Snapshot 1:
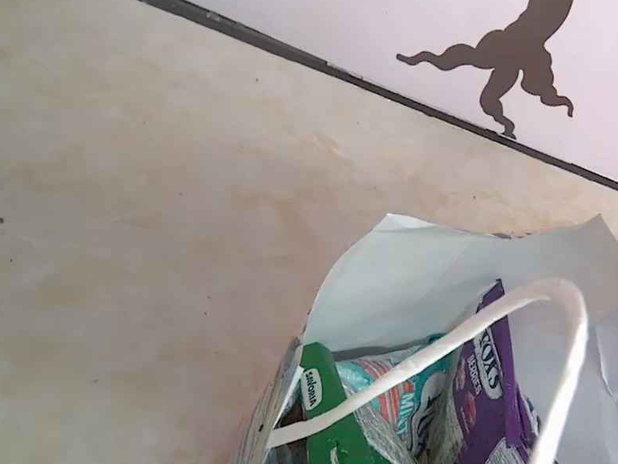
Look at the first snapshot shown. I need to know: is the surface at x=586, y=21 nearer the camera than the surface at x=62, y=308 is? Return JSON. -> {"value": false}
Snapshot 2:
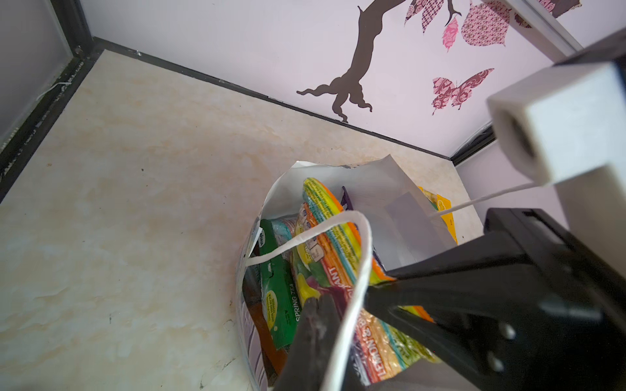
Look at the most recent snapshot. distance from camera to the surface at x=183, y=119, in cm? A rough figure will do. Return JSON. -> {"value_cm": 45}
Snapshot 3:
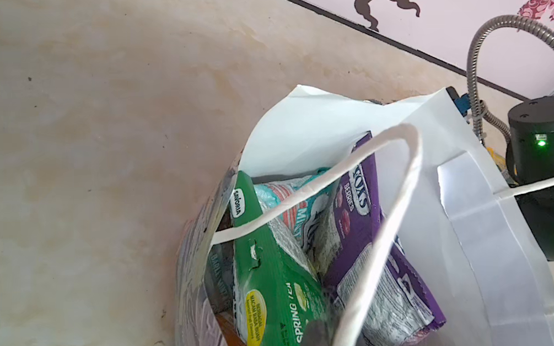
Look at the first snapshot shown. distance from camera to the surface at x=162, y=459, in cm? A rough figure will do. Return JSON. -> {"value_cm": 38}
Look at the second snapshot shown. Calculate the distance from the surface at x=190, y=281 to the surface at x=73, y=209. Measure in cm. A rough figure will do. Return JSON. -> {"value_cm": 18}
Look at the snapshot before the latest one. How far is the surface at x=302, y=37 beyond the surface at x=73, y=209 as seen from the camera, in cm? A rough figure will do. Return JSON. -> {"value_cm": 21}
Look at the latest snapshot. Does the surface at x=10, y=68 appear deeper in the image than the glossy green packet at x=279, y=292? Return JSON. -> {"value": true}
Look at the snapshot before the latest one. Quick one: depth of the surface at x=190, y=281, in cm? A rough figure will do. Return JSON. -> {"value_cm": 32}
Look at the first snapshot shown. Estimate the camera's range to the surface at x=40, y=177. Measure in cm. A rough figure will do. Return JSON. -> {"value_cm": 46}
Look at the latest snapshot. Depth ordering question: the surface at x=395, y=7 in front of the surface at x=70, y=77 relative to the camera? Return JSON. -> {"value": false}
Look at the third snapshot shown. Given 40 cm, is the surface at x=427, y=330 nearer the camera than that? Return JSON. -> {"value": true}
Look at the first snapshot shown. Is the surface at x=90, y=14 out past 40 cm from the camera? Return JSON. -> {"value": true}
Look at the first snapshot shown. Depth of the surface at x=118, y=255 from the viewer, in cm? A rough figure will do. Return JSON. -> {"value_cm": 45}
